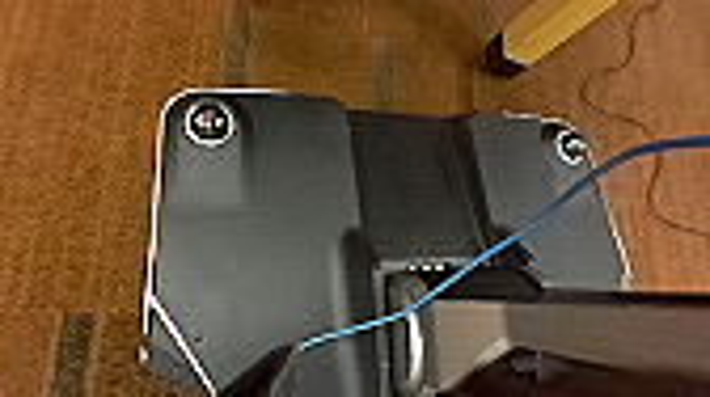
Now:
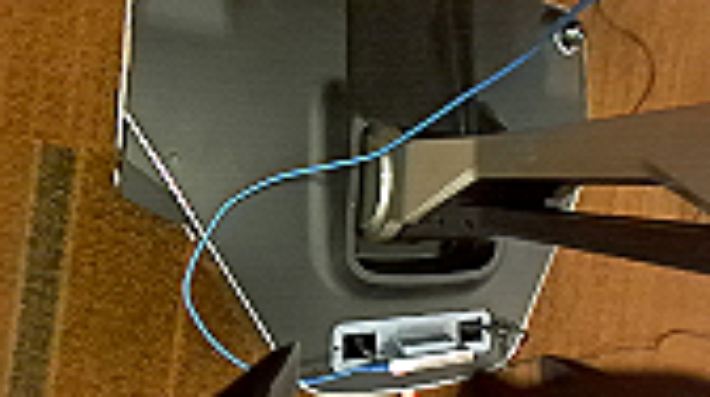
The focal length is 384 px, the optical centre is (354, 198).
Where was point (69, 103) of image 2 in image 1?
[90, 270]
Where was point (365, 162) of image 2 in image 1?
[391, 322]
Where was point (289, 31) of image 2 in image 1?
[302, 191]
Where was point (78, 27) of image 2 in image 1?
[101, 198]
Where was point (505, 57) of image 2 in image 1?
[512, 176]
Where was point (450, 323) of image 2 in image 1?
out of view
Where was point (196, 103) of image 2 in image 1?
[217, 276]
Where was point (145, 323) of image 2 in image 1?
out of view
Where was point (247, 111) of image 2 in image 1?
[267, 276]
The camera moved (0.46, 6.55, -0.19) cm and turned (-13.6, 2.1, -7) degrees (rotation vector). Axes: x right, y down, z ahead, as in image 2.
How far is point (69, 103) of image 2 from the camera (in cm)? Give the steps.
In image 1: (90, 270)
Lens distortion: small
With the camera's turn undone = (90, 270) rotated by (13.6, -2.1, 7) degrees = (69, 145)
Parallax in y = 145 - 103 = 42 px
Pixels from centre = 145 - 198 = -53 px
Depth = (focal length · move down - pixels from centre · move ahead) / parallax = (384 · 6.55 - (-53) · (-0.19)) / 42 = (2515.2 - 10.07) / 42 = 2505.13 / 42 = 59.6 cm
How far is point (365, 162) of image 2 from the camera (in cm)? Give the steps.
In image 1: (391, 322)
Lens distortion: small
With the camera's turn undone = (391, 322) rotated by (13.6, -2.1, 7) degrees = (366, 229)
Parallax in y = 229 - 162 = 67 px
Pixels from centre = 229 - 198 = 31 px
Depth = (focal length · move down - pixels from centre · move ahead) / parallax = (384 · 6.55 - 31 · (-0.19)) / 67 = (2515.2 - (-5.89)) / 67 = 2521.09 / 67 = 37.6 cm
